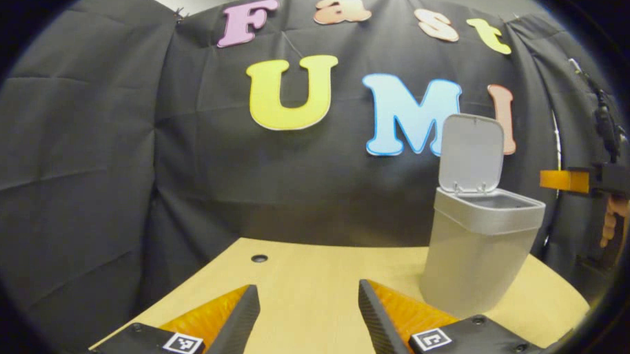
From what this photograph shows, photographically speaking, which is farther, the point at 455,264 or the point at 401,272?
the point at 401,272

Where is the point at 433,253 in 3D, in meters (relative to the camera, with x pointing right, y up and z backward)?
(0.294, -0.207, -0.453)

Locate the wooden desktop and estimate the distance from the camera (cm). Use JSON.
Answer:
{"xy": [305, 280], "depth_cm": 57.0}

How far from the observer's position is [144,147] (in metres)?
0.80

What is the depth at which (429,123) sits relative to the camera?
2.358ft

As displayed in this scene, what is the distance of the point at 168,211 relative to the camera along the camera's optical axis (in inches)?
34.24

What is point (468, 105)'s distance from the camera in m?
0.70

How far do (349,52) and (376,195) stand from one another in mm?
655

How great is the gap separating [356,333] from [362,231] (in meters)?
0.50

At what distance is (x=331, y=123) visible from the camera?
0.79 meters

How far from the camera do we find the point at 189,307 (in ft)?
1.23

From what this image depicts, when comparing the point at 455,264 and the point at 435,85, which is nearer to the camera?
the point at 455,264

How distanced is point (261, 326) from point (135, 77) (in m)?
1.20

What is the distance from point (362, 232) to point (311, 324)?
0.49m

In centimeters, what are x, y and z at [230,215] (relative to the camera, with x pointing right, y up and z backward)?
(-35.5, -18.4, -86.6)

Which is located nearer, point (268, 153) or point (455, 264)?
point (455, 264)

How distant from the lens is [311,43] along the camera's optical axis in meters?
0.77

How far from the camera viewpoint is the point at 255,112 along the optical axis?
80.5 centimetres
